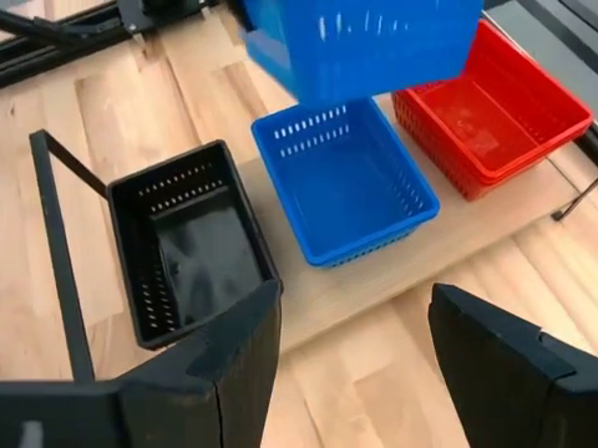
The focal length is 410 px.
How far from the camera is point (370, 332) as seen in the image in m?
0.383

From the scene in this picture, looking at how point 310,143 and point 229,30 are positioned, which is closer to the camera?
point 310,143

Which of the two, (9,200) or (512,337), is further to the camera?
(9,200)

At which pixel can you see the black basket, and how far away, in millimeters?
(187, 254), 392 millimeters

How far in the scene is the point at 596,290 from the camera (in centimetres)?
37.1

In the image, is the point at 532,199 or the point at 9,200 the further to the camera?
the point at 9,200

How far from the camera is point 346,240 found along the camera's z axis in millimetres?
377

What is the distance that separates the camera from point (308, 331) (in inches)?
13.64

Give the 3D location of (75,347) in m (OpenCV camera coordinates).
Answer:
(-0.121, 0.068, 0.225)

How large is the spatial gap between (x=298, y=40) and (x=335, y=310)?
0.230 metres

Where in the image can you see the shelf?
(450, 260)

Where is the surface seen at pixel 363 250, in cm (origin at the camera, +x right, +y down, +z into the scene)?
(5.4, 2.2, 33.5)

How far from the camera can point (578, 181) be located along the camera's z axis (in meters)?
0.427

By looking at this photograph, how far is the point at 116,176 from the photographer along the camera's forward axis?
516 millimetres

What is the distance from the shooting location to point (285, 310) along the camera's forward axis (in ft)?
1.176

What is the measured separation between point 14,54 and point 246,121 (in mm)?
391

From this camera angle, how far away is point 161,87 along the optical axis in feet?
1.902

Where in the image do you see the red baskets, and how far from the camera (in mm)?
(493, 112), 414 mm

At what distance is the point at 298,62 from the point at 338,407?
292 mm

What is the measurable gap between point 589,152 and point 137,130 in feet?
1.822
